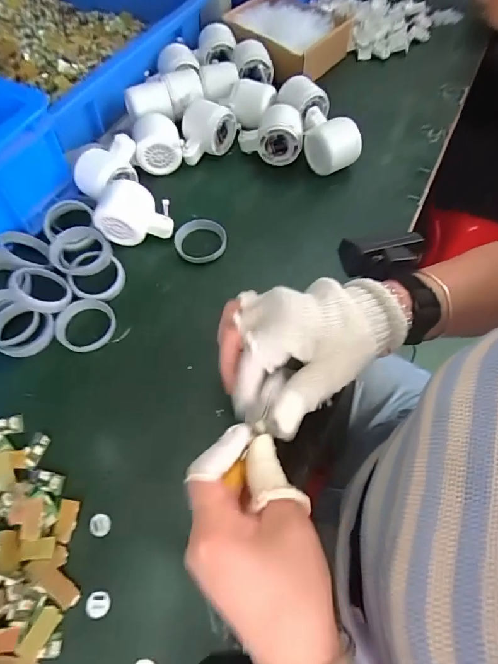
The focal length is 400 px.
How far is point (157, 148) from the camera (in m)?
0.487
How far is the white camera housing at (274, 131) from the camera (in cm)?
52.4
